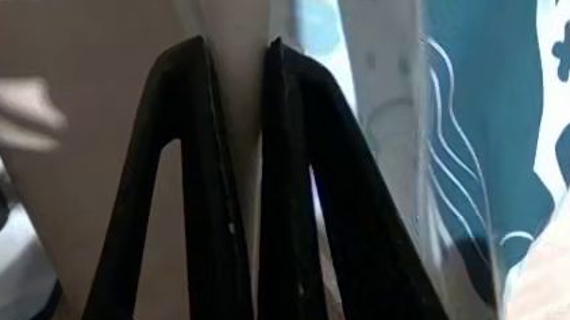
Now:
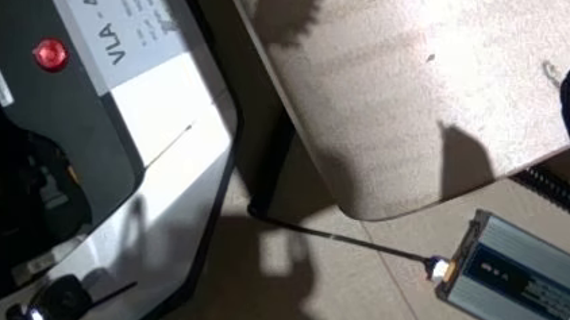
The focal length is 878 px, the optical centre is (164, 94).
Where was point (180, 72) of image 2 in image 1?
hidden
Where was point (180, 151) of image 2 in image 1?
hidden
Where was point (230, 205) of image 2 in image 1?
hidden
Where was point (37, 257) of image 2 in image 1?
out of view
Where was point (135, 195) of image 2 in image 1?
out of view
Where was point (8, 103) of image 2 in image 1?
out of view
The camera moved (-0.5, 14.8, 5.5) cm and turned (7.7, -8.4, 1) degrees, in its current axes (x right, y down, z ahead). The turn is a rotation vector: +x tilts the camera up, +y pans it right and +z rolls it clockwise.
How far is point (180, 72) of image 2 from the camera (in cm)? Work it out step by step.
Same point in image 1: hidden, so can't triangulate
Depth by eye ≈ 72.2 cm
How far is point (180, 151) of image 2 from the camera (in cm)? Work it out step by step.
Same point in image 1: hidden, so can't triangulate
Depth by eye ≈ 72.2 cm
